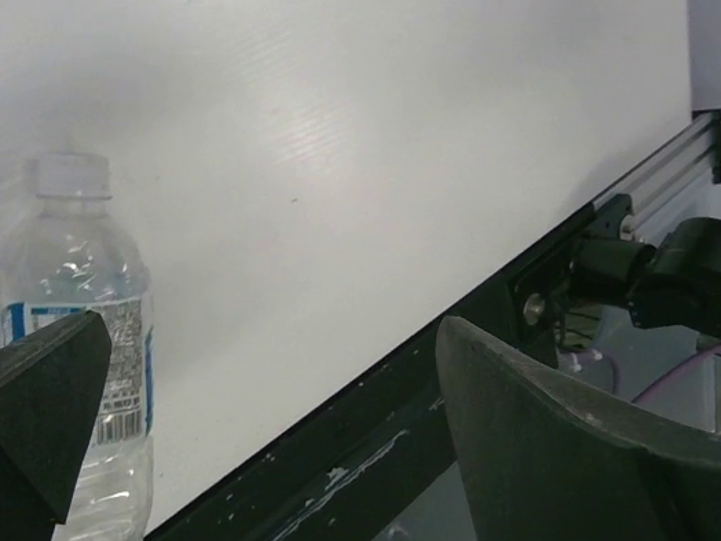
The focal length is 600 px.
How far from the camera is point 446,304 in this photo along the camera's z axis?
0.493 m

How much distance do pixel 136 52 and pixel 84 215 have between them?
0.089 metres

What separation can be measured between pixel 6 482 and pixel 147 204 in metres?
0.238

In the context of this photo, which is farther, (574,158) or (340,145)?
(574,158)

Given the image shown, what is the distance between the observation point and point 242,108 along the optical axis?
1.115ft

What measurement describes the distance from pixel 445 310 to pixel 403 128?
6.03 inches

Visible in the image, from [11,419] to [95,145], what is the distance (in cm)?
22.7

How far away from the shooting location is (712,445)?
78 millimetres

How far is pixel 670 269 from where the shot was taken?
1.644 feet

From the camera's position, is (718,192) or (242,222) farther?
(718,192)

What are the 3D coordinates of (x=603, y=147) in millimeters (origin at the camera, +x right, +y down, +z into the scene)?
(233, -119, 606)

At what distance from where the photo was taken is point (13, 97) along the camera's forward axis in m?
0.259

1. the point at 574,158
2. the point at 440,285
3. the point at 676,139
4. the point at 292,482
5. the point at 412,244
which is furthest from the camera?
the point at 676,139

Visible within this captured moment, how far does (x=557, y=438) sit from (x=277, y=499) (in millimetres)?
364

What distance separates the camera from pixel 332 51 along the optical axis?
14.73 inches

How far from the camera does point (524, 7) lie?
489mm

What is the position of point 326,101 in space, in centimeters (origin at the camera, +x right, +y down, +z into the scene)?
(-2.2, -10.8, 37.8)

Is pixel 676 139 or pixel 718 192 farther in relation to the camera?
pixel 718 192

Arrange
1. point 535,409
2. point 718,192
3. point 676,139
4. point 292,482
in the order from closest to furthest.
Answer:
point 535,409 → point 292,482 → point 676,139 → point 718,192

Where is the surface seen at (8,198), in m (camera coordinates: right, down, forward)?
(-0.168, -0.034, 0.266)

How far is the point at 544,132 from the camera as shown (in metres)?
0.537

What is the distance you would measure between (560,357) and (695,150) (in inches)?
12.42

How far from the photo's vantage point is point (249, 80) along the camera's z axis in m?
0.339
